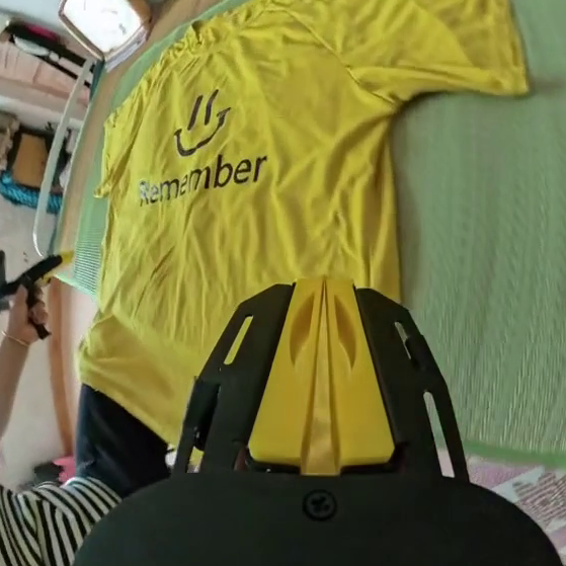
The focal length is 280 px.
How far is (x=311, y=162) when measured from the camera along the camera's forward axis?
0.271 meters

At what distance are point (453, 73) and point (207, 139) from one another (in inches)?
12.56

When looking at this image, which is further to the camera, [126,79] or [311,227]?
[126,79]

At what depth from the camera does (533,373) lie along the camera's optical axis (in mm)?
154

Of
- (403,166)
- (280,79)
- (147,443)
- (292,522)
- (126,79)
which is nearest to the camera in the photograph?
(292,522)

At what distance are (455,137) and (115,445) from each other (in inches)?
24.10

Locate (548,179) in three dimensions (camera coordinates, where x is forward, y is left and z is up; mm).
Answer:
(151, -205, 84)

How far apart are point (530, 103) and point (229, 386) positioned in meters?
0.300

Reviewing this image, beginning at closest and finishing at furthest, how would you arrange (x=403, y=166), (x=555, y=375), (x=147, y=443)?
1. (x=555, y=375)
2. (x=403, y=166)
3. (x=147, y=443)

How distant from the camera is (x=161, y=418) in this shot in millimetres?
354

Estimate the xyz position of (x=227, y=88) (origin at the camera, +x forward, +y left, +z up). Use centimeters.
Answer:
(35.8, 8.9, 28.1)

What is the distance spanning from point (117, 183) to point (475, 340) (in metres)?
0.659

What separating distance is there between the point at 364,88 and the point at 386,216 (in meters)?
0.138

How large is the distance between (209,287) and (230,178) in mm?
134

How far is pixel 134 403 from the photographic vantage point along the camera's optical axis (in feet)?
1.237

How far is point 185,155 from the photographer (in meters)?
0.398

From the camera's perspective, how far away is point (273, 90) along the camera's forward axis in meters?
0.304

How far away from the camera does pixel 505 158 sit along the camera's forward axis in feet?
0.564

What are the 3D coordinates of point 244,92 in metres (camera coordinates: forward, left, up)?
(0.334, 0.058, 0.254)

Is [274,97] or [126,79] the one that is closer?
[274,97]

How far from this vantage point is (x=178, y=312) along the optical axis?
37.2cm

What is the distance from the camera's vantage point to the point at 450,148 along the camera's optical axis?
0.653 ft
